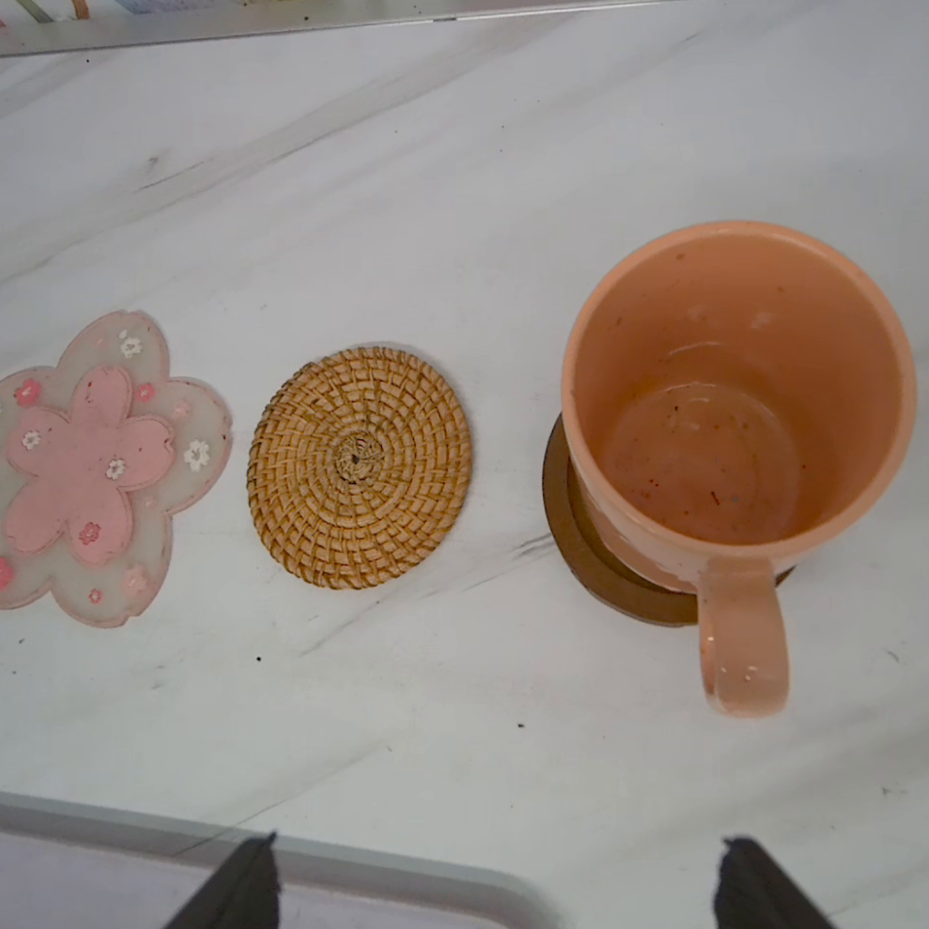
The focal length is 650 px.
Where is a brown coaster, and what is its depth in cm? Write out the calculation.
Position in the image: (359, 470)
Endpoints: (249, 504), (468, 431)
Size in pixels = √((468 − 249)² + (504 − 431)²) = 231 px
Actual size ≈ 10.6 cm
Depth = focal length × actual size ÷ size in pixels = 650 × 10.6 ÷ 231 = 29.8 cm
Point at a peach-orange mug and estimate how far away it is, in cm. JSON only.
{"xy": [741, 357], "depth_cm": 23.2}
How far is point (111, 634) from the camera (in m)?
0.304
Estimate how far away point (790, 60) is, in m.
0.304
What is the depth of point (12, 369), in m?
0.352
